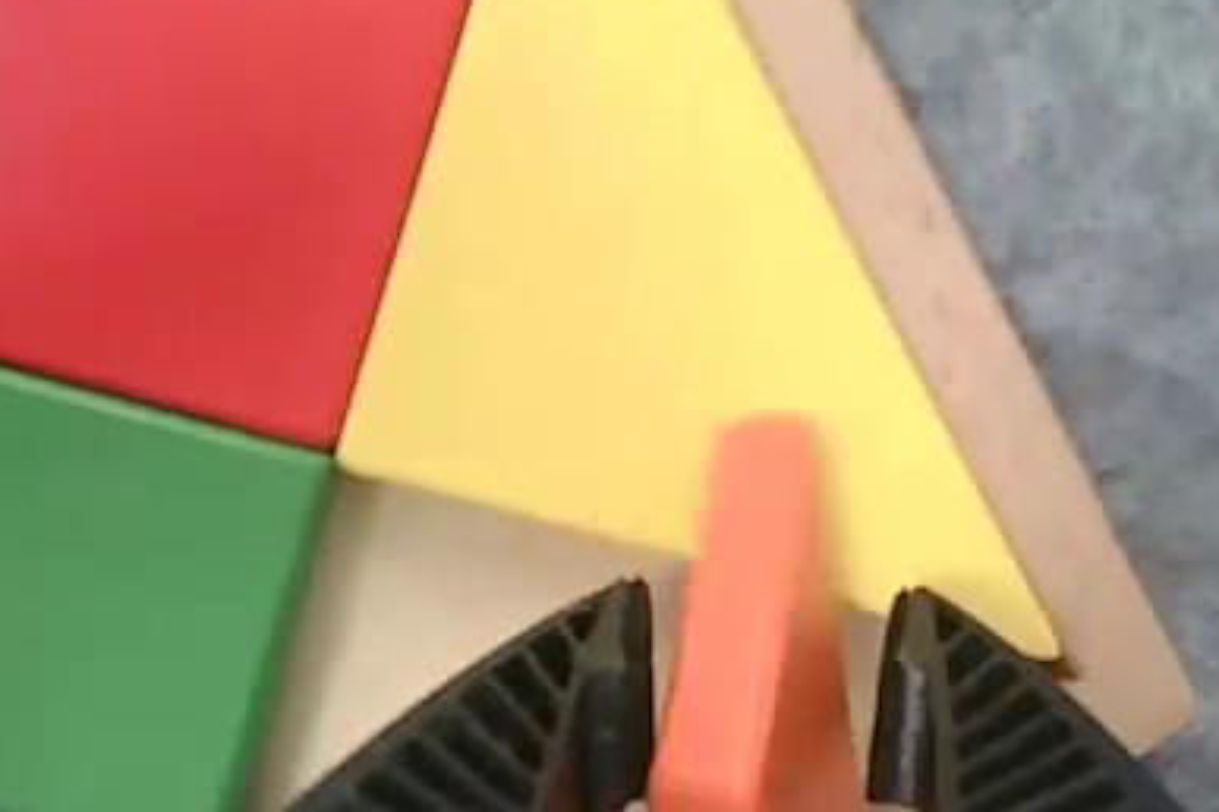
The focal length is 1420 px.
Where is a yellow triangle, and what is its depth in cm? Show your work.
Location: (628, 190)
Edges: (346, 418), (817, 176)
Size in pixels = √((817 - 346)² + (418 - 176)²) = 530 px
Actual size ≈ 4.6 cm
Depth = focal length · actual size / size in pixels = 1420 · 4.6 / 530 = 12.3 cm
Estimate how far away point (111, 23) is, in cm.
11.6
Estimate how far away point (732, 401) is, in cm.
12.7
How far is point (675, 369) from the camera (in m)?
0.126
